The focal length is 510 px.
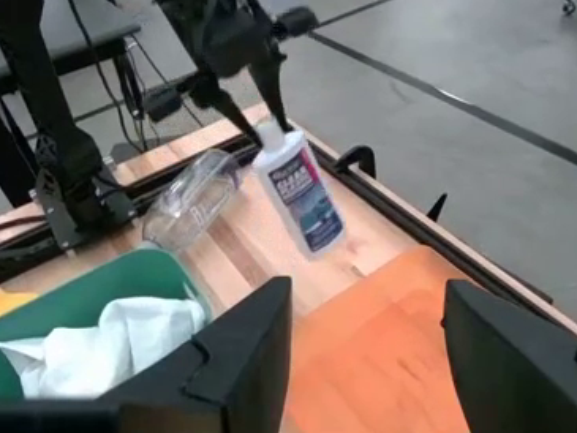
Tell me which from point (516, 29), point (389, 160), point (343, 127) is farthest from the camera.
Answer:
point (516, 29)

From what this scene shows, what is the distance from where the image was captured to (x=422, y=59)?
3.09 m

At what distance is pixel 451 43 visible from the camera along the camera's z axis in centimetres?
319.4

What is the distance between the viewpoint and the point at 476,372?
8.5cm

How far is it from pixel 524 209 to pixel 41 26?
68.91 inches

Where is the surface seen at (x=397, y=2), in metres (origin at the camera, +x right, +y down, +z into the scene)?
(0.840, -1.641, 3.842)

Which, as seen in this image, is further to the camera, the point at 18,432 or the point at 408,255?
the point at 408,255

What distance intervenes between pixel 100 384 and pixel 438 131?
7.322 ft

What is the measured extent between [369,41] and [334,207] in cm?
308.2

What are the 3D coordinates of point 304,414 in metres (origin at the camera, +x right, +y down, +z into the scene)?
(0.018, 0.215, 0.557)

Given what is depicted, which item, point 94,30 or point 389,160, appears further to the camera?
point 389,160

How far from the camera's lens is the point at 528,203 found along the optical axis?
200.6cm

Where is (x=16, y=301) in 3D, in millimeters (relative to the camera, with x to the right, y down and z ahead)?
(-386, 120, 753)

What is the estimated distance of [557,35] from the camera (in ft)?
10.06

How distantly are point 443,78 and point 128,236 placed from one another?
249.3 cm

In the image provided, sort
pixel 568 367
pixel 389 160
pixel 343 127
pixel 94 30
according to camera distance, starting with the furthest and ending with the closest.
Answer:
pixel 343 127 → pixel 389 160 → pixel 94 30 → pixel 568 367

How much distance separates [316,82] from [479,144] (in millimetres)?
1114

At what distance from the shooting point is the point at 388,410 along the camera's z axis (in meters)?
0.54

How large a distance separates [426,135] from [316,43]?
1371mm

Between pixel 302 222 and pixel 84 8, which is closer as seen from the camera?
pixel 302 222

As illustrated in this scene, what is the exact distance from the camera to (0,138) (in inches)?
44.65

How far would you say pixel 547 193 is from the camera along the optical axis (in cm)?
202.7

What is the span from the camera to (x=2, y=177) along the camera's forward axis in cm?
118.1
